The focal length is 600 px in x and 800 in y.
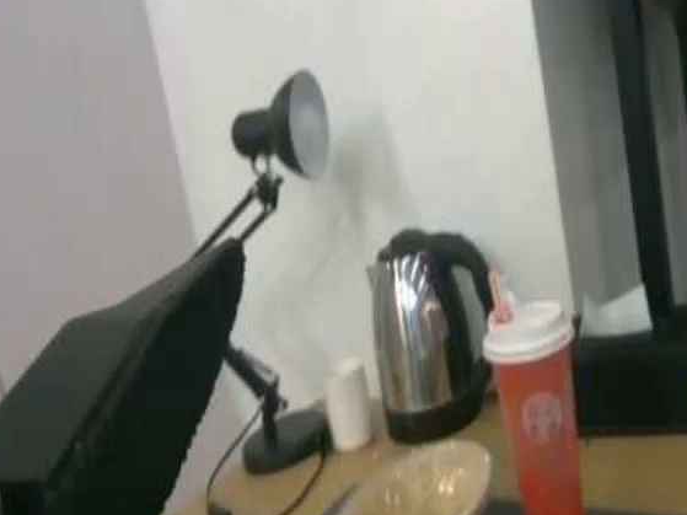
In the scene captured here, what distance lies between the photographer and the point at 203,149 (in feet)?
4.309

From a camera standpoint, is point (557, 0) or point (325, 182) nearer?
point (557, 0)

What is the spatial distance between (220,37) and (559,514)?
3.107 feet

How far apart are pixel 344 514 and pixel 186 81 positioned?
34.91 inches

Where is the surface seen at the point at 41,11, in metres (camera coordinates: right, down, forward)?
(-0.559, -0.348, 1.227)

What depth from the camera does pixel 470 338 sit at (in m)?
0.941

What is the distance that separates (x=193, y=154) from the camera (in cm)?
133.8

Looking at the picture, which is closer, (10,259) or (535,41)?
(535,41)

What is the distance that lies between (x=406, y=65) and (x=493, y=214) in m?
0.229

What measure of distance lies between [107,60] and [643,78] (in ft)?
3.358

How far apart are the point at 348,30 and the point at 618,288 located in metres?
0.566

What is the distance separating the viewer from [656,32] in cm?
111.9

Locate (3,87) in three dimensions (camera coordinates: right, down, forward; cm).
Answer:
(-60.9, -23.2, 119.7)

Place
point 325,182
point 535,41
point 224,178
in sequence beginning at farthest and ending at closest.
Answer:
point 224,178 > point 325,182 > point 535,41

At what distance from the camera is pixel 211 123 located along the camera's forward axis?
50.44 inches

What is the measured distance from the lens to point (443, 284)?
0.897 metres

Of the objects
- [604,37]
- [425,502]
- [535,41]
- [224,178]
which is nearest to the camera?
[425,502]

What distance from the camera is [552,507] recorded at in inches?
21.81

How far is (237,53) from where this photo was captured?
3.922 ft

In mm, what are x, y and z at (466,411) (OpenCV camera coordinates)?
(193, 180, 911)

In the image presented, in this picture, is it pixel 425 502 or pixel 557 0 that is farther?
pixel 557 0

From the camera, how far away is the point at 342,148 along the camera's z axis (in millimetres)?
1078

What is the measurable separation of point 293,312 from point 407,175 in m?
0.372
